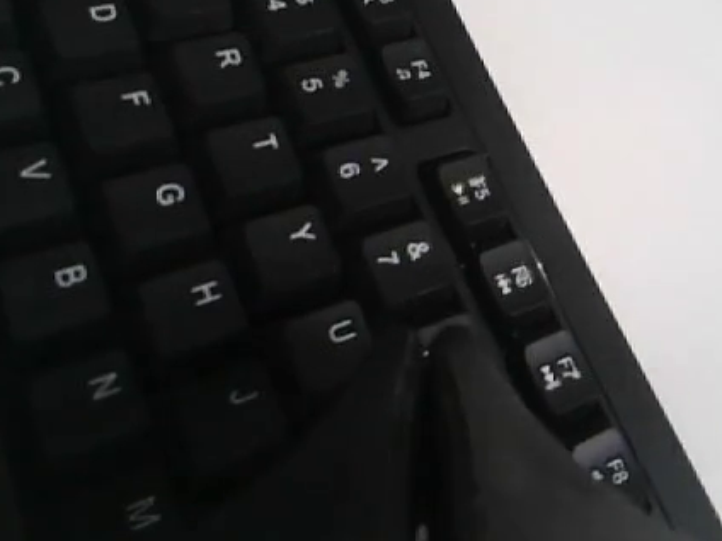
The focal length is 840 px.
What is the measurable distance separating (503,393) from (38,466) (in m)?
0.071

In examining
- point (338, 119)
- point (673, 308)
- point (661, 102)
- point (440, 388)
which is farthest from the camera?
point (661, 102)

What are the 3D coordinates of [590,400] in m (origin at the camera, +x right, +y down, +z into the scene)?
(0.041, 0.023, 0.152)

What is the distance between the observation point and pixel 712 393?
19.1 centimetres

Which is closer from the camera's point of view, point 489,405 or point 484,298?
point 489,405

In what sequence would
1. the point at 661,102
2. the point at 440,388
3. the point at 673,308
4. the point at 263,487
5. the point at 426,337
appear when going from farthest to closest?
1. the point at 661,102
2. the point at 673,308
3. the point at 426,337
4. the point at 440,388
5. the point at 263,487

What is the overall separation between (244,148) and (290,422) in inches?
1.94

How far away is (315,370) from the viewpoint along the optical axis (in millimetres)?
141

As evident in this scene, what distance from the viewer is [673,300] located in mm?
197

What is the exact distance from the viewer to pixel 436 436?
0.326 feet

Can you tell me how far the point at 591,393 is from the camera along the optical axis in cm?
15.3

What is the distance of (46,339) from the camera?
0.134m

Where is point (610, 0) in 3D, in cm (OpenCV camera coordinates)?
(7.0, -7.5, 22.6)

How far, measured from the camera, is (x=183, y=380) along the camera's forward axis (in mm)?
137

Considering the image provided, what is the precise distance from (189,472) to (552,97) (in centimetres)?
12.9

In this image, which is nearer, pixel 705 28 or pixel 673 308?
pixel 673 308

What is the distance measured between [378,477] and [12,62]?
10.8 centimetres

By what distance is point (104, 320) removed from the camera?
0.449 ft

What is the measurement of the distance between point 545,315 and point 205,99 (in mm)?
75

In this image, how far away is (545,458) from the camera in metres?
0.081

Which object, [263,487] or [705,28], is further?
[705,28]

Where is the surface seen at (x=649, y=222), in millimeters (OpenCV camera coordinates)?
(71, -12, 203)

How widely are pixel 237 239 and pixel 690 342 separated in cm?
11.1
